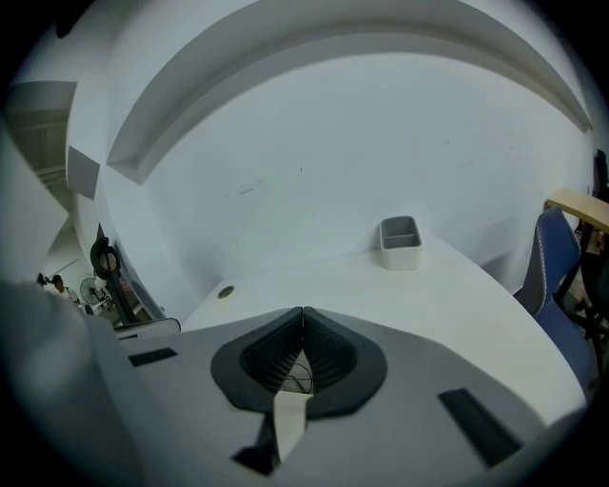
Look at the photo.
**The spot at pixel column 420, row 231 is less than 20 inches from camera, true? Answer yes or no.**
yes

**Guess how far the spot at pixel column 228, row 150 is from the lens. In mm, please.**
325 millimeters

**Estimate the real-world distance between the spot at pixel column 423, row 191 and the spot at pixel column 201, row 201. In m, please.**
0.657 meters

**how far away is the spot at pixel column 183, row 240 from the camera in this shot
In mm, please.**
472 millimeters

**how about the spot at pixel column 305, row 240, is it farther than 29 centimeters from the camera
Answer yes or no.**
yes

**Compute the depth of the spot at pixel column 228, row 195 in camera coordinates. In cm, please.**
37.9 centimeters

